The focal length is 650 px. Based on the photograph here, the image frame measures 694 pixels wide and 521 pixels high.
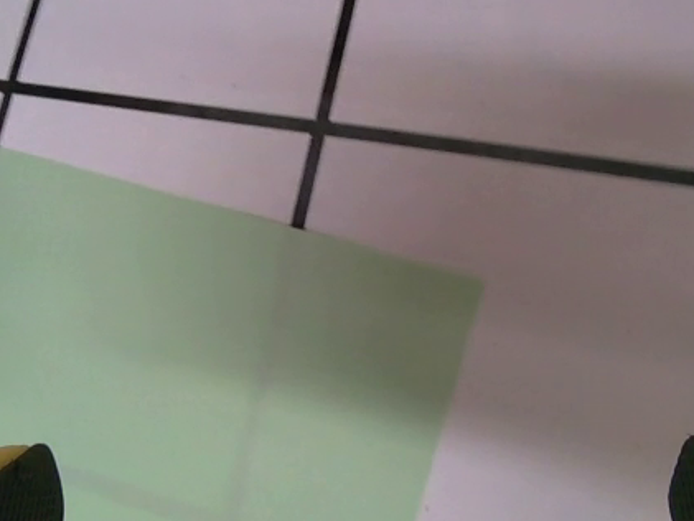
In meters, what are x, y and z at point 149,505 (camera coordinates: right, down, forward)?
(-0.049, 0.060, 0.162)

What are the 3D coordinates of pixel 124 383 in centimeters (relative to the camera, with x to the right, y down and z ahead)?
(-5.7, 3.1, 16.9)

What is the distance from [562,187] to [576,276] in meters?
0.021

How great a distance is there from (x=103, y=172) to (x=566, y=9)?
0.128m

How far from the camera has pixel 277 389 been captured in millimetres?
158

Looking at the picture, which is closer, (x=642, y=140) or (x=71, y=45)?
(x=642, y=140)

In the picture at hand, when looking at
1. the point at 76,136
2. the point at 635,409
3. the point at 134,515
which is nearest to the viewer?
the point at 635,409

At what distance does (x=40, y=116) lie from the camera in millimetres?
188

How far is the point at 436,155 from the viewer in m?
0.157

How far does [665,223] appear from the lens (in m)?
0.141

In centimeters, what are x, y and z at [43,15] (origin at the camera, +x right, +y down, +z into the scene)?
(-9.2, -7.4, 19.4)

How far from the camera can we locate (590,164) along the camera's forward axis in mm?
147

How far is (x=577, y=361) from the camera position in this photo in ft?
0.465

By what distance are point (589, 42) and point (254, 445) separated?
4.91 inches

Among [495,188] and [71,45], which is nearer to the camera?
[495,188]

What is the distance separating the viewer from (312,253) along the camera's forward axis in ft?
0.527

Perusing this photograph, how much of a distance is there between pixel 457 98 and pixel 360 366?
69 mm

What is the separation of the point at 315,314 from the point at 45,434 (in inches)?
3.15

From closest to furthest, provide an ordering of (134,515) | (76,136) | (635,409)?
(635,409) → (134,515) → (76,136)

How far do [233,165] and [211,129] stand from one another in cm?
1.2

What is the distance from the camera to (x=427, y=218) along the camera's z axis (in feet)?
0.508

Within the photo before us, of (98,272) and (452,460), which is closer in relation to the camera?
(452,460)

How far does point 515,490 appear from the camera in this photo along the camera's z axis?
0.141 meters
